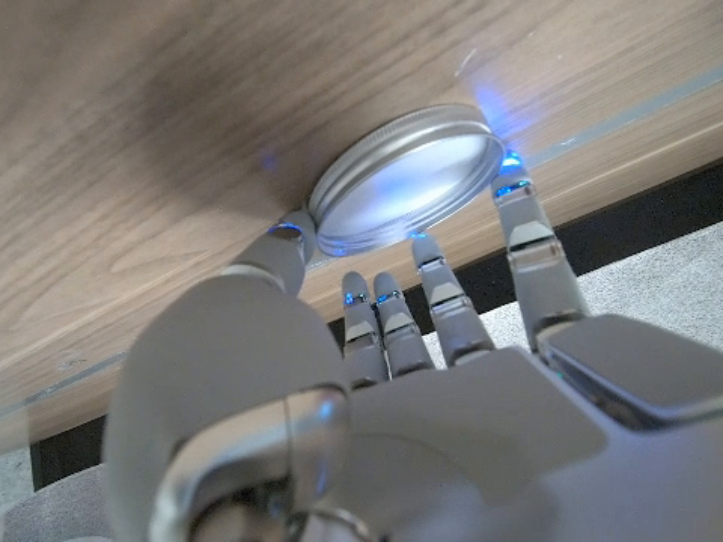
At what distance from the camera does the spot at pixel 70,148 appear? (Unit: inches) 3.0 inches.
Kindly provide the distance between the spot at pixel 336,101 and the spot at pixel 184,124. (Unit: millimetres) 42 millimetres.
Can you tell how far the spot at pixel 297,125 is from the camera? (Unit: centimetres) 10.1 centimetres.
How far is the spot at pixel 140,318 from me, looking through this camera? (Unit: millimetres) 195 millimetres.
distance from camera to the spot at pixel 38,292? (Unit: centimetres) 12.7 centimetres.
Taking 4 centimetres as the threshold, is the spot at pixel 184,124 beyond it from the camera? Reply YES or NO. YES.
